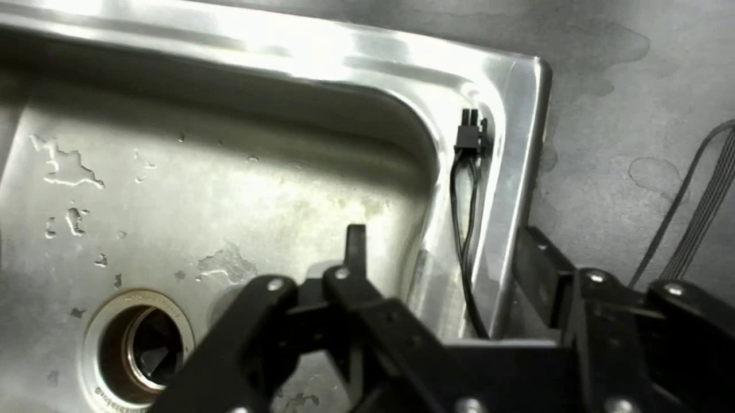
The sink at (516, 131) lies at roughly twenty-one centimetres from the camera.
Of point (375, 207) and point (502, 177), the one sitting further away is point (375, 207).
Looking at point (433, 377) and point (136, 260), the camera sits closer to point (433, 377).
